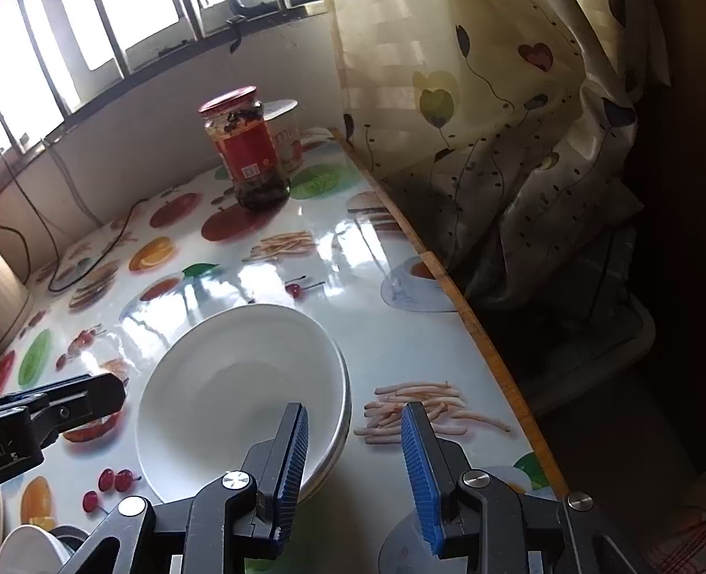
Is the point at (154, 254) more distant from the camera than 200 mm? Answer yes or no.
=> yes
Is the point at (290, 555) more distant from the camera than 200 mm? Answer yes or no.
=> no
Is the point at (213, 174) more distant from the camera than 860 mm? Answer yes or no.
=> no
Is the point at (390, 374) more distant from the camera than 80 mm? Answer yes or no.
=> yes
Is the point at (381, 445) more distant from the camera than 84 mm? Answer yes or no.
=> yes
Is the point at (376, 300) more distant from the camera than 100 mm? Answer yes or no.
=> yes
